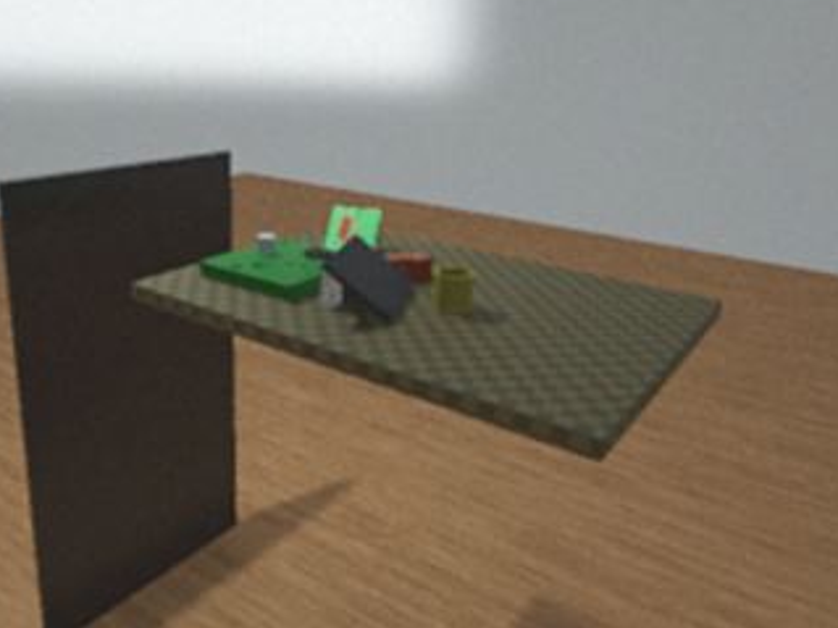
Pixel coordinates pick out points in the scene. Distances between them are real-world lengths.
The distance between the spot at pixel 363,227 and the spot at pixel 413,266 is 209 mm.
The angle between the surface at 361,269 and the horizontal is 35°.
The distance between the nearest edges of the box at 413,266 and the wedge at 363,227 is 114 mm.
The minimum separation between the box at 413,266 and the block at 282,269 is 40 mm.
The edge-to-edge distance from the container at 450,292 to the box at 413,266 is 103 mm.
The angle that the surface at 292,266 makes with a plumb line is 89°.
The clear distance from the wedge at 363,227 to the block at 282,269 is 41 mm.
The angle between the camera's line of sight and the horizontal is 20°.
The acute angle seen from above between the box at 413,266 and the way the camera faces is 70°.
